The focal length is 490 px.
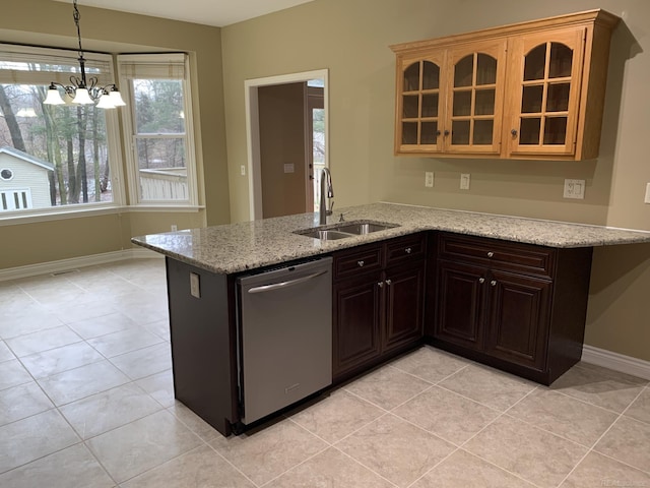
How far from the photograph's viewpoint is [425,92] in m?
3.45

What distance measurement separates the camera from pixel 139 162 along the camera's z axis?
5.86m

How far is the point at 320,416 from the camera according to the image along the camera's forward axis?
8.58 ft

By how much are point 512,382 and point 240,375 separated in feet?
5.45

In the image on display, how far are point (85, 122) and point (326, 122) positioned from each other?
2887 millimetres

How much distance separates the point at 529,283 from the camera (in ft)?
9.31

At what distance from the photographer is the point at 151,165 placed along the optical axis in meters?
5.87

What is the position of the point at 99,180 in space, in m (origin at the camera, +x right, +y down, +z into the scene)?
(-2.65, -0.75, 5.77)

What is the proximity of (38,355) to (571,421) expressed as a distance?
11.0ft

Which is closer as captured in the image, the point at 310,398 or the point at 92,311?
the point at 310,398

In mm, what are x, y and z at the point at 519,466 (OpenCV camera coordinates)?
(874, 997, 2209)

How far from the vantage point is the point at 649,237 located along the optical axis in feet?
9.11

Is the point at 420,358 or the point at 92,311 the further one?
the point at 92,311

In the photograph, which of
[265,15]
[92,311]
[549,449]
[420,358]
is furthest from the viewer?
[265,15]

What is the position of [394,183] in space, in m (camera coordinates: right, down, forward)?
(0.59, -0.51, 4.18)

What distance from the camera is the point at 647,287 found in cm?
296

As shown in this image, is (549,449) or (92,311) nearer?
(549,449)

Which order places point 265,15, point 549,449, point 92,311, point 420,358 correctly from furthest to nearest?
point 265,15 > point 92,311 > point 420,358 > point 549,449

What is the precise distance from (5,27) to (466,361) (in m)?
4.72

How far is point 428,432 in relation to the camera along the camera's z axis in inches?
97.0

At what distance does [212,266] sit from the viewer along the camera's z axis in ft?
7.16

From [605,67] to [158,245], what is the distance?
2.74 meters

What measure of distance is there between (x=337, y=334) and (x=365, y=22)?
2738 millimetres
